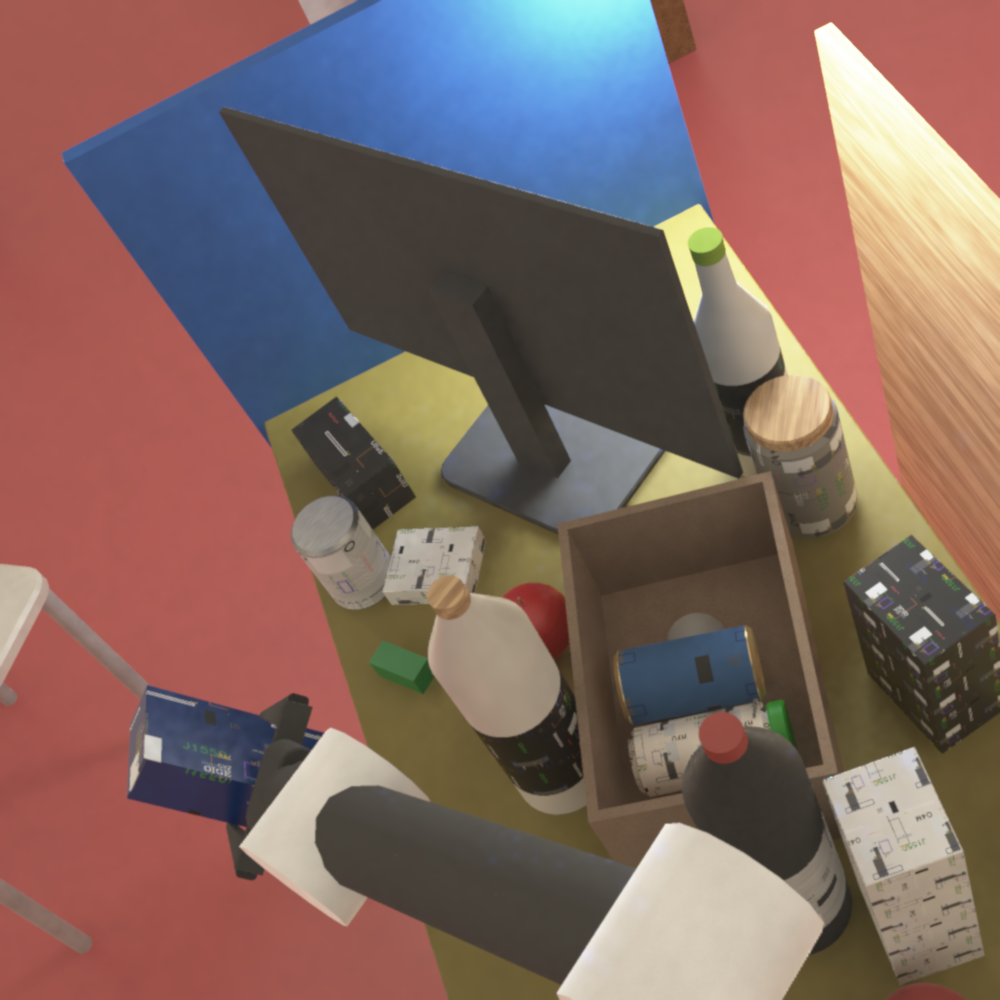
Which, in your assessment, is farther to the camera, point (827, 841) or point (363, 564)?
point (363, 564)

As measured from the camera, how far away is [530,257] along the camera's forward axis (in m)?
1.259

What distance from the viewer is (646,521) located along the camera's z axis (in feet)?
4.453

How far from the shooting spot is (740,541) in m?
1.391

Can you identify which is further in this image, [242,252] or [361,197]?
[242,252]

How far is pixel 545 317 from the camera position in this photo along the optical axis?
133.0cm

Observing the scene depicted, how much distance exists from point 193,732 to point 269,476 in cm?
163.9

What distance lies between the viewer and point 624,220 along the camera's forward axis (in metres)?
1.135

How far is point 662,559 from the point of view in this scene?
1406mm

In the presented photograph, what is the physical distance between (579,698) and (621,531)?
186 mm

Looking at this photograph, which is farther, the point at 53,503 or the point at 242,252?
the point at 53,503

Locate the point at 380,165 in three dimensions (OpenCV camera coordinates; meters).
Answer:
(-0.104, -0.292, 1.291)

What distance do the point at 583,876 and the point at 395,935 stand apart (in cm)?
153.2

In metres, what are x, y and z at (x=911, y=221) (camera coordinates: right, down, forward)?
(0.451, -0.306, 1.623)

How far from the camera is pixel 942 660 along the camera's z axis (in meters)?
1.139

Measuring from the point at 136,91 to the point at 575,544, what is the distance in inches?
108.03

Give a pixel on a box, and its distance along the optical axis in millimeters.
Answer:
(354,462), 1569 millimeters

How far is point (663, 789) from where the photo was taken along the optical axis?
1.273 m
